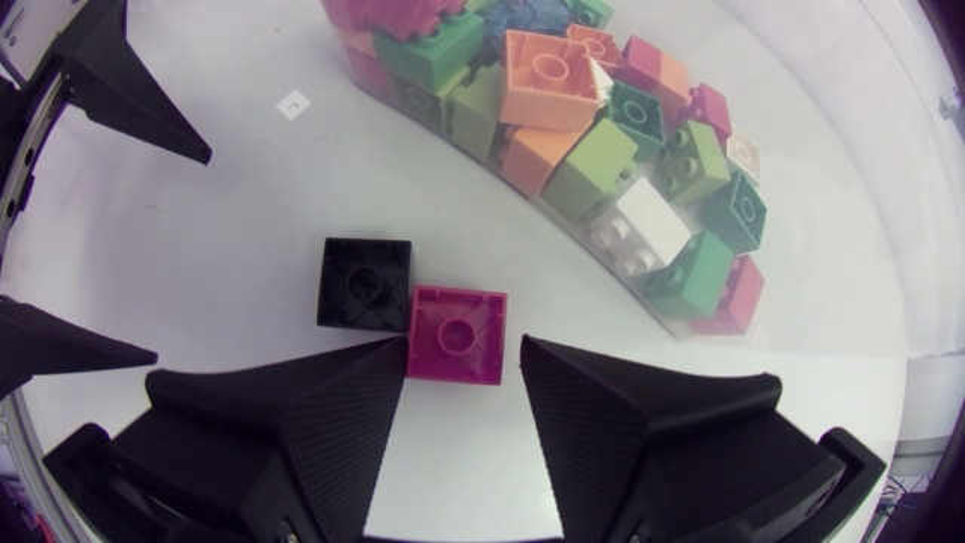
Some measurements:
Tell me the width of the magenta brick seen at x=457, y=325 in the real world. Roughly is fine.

0.03 metres

